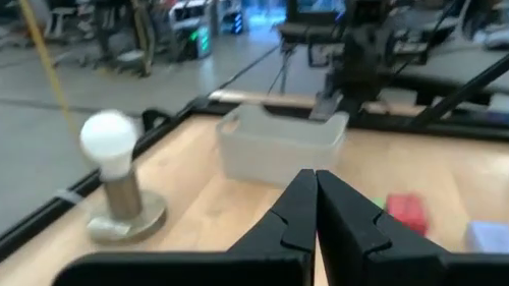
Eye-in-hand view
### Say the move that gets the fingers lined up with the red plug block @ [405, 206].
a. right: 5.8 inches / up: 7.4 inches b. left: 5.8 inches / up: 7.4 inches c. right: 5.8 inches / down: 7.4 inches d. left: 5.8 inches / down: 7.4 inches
c.

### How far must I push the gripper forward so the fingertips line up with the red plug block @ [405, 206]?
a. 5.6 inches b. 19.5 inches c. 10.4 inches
c.

